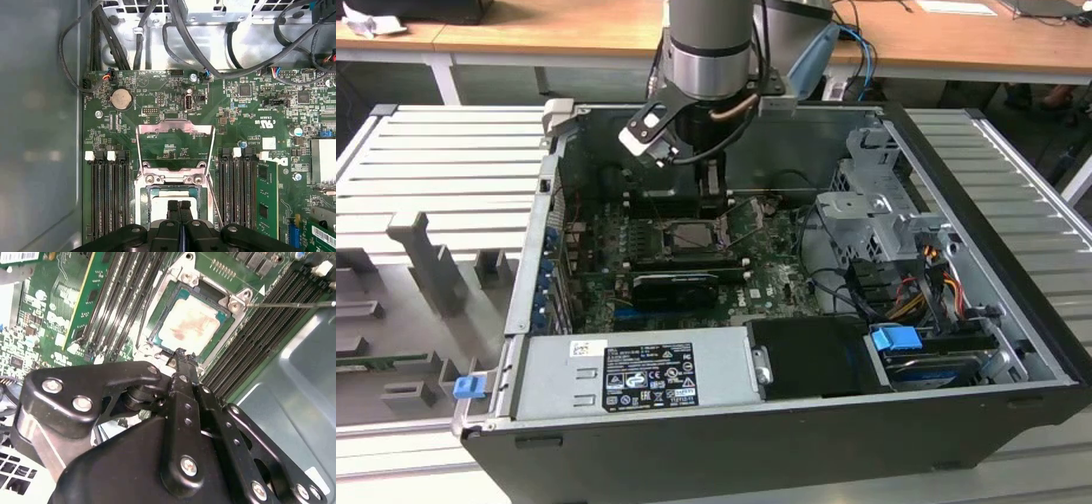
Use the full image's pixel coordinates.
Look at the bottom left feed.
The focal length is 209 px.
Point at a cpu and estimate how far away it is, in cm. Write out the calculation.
Location: (189, 325)
Endpoints: (174, 349), (204, 303)
Size in pixels = sqrt((204 - 174)^2 + (349 - 303)^2) = 55 px
Physical size ≈ 4.7 cm
Depth = focal length * physical size / size in pixels = 209 * 4.7 / 55 = 17.9 cm
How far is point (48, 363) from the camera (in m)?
0.207
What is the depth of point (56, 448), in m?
0.061
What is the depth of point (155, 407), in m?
0.113
